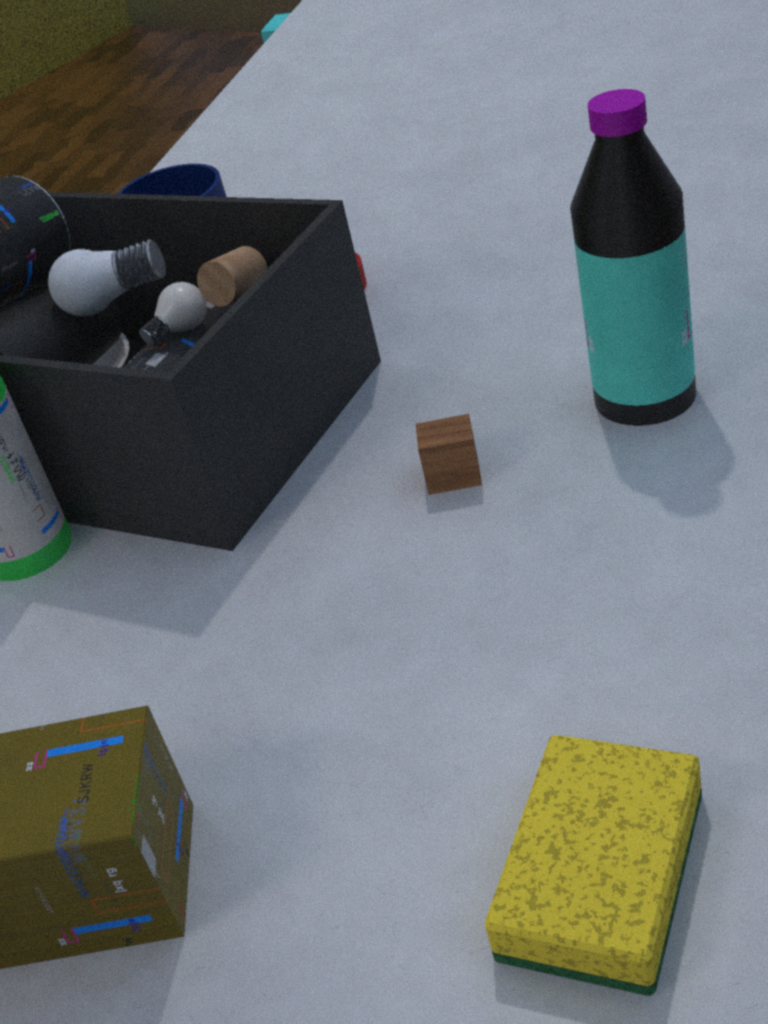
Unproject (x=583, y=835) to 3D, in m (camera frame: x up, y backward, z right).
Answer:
(-0.131, -0.533, 0.080)

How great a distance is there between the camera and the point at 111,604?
751 mm

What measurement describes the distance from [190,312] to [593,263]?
0.849 ft

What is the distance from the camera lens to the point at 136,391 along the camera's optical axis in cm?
71.2

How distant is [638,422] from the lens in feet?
2.558

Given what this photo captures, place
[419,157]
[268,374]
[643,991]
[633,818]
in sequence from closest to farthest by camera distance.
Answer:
1. [643,991]
2. [633,818]
3. [268,374]
4. [419,157]

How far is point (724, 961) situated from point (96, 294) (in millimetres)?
553

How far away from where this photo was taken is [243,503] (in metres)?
0.770

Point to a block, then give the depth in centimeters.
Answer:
[448, 454], 75.3 centimeters

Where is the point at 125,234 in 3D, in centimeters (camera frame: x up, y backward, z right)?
(19.3, -91.8, -18.0)

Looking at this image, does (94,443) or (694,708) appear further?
(94,443)

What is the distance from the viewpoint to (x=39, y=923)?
55.2 centimetres

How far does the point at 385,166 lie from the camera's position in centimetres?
114.5

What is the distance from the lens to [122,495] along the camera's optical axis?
2.556 feet

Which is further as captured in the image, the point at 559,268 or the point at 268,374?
the point at 559,268

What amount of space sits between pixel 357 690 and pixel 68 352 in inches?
13.12

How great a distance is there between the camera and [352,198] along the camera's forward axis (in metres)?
1.108

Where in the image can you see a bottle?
(633, 269)

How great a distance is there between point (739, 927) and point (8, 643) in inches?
16.79
